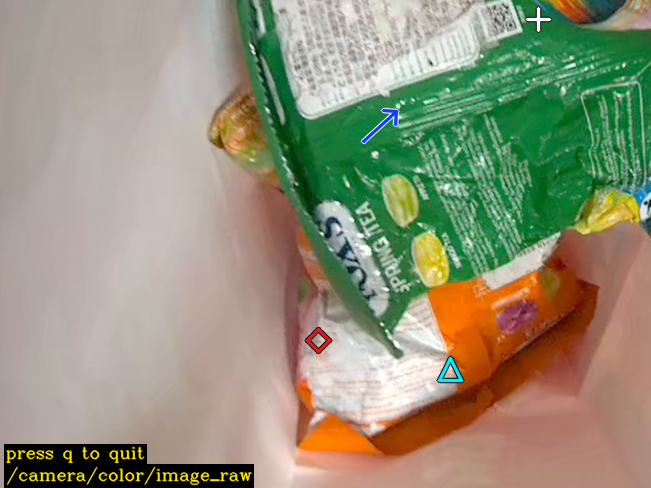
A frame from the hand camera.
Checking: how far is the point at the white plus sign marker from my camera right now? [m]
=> 0.208
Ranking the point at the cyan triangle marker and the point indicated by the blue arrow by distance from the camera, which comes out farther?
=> point at the cyan triangle marker
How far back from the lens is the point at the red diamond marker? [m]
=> 0.259
